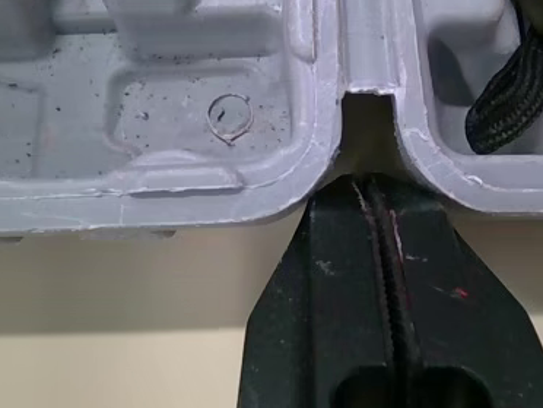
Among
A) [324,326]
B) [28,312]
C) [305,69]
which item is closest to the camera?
[324,326]

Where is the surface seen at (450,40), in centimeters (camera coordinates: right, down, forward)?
(2.9, -2.6, 8.8)

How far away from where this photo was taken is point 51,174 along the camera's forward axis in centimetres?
10.4

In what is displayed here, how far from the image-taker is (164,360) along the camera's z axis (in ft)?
0.321

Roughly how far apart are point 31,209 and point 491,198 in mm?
63

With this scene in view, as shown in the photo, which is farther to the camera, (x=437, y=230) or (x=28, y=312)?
(x=28, y=312)

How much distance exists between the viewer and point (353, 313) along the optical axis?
0.062 meters

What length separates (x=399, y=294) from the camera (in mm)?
65

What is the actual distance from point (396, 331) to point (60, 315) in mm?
63

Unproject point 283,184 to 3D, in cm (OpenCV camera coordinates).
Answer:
(0.2, -0.3, 7.7)

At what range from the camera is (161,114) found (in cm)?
10.4

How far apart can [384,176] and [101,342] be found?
5.5 centimetres

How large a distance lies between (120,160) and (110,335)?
30 millimetres

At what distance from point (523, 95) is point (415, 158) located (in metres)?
0.031

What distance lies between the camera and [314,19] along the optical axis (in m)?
0.083

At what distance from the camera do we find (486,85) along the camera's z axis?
96 mm

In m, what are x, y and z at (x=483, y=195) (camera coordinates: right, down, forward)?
(0.029, -0.001, 0.075)

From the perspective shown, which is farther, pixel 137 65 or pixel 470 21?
pixel 137 65

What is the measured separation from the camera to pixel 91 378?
0.324 feet

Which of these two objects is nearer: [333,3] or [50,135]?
[333,3]

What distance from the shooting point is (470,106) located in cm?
9.7

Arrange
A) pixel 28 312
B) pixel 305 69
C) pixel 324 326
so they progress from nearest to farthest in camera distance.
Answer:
1. pixel 324 326
2. pixel 305 69
3. pixel 28 312

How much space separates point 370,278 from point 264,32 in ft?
0.166
